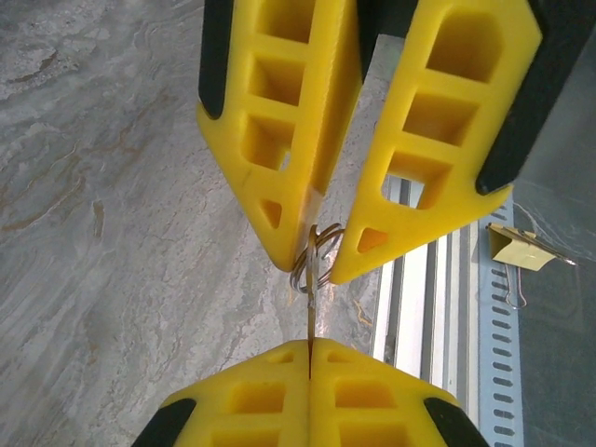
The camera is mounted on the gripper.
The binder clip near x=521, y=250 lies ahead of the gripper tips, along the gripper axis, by 19.6cm.
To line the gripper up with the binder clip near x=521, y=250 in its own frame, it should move 17.9cm right and 7.8cm down.
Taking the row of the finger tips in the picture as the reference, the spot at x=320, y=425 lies below it.
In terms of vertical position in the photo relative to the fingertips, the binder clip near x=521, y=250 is further up.
